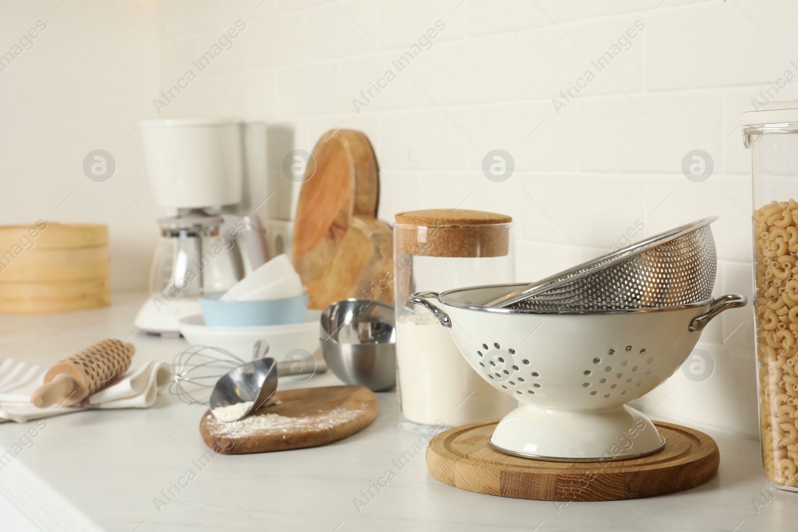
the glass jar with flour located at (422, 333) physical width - 0.12 meters
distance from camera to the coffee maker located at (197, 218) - 1.95 meters
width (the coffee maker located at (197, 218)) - 0.16 meters
